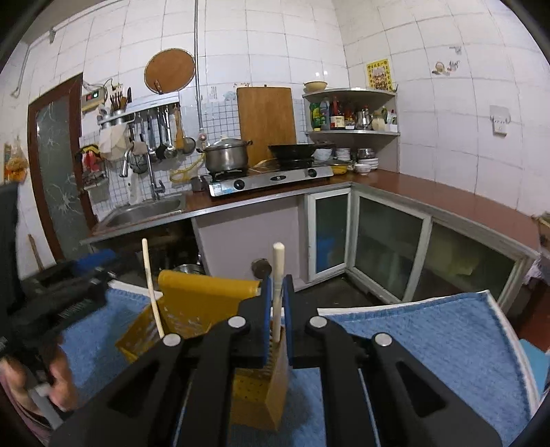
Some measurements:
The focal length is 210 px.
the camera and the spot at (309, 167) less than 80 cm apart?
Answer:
Nope.
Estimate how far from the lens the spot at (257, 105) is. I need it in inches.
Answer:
53.7 in.
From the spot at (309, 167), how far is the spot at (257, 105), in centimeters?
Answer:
67.1 cm.
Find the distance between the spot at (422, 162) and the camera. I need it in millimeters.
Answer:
1199 mm.
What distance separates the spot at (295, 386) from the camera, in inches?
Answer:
8.4 in.
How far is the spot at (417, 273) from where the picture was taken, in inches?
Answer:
33.7 in.
